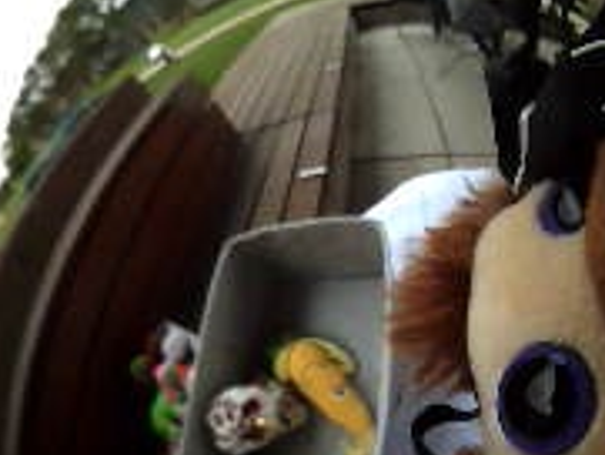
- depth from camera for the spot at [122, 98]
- 1151 millimeters.
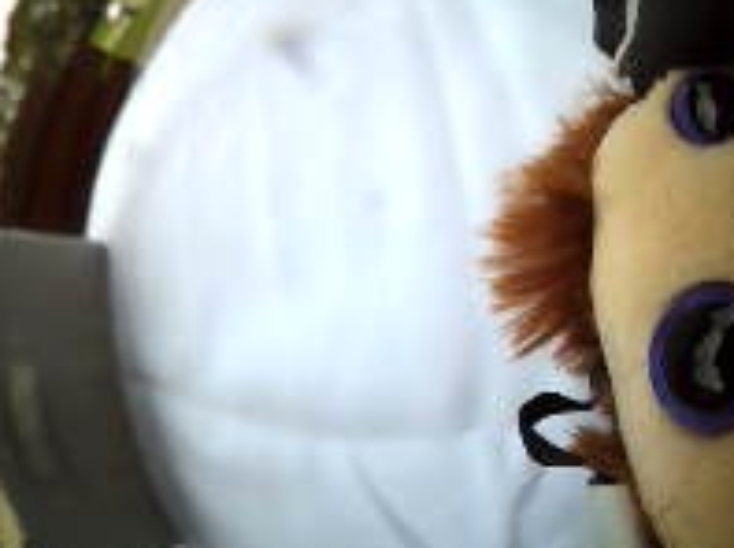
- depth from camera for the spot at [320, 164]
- 98 millimeters.
